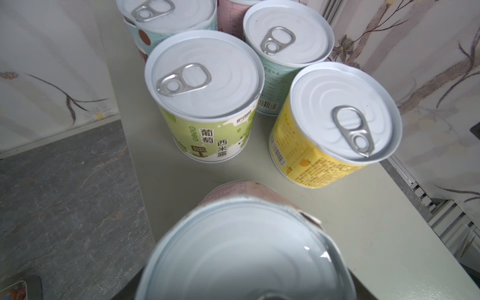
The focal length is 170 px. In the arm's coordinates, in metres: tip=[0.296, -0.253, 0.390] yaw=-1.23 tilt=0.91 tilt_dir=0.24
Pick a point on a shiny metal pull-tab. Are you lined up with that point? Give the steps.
Shiny metal pull-tab: pixel (359, 139)
Spot straight below the gripper: (238, 241)
Offset right in the image ≈ 0.068 m
Offset up in the image ≈ 0.054 m
Image right, in the arm's axes = (cos(yaw), sin(yaw)) = (cos(-1.23), sin(-1.23)) = (0.334, -0.942)
Image up, in the arm's axes = (-sin(yaw), cos(yaw)) = (0.942, 0.334)
Move = offset right × image right + offset up × image up = 0.068 × (0.334, -0.942) + 0.054 × (0.942, 0.334) = (0.074, -0.046) m
New position = tip + move = (0.296, -0.253) + (0.074, -0.046) = (0.370, -0.299) m
Distance to move = √(0.074² + (-0.046)²) = 0.087 m
Lined up (within 0.02 m)? 0.087 ≥ 0.02, so no
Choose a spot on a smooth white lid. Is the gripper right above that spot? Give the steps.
Smooth white lid: pixel (287, 14)
Spot straight below the gripper: (238, 241)
Offset right in the image ≈ 0.035 m
Offset up in the image ≈ 0.164 m
Image right, in the arm's axes = (cos(yaw), sin(yaw)) = (cos(-1.23), sin(-1.23)) = (0.334, -0.942)
Image up, in the arm's axes = (-sin(yaw), cos(yaw)) = (0.942, 0.334)
Move = offset right × image right + offset up × image up = 0.035 × (0.334, -0.942) + 0.164 × (0.942, 0.334) = (0.166, 0.022) m
New position = tip + move = (0.296, -0.253) + (0.166, 0.022) = (0.462, -0.231) m
Distance to move = √(0.166² + 0.022²) = 0.167 m
Lined up (within 0.02 m)? 0.167 ≥ 0.02, so no
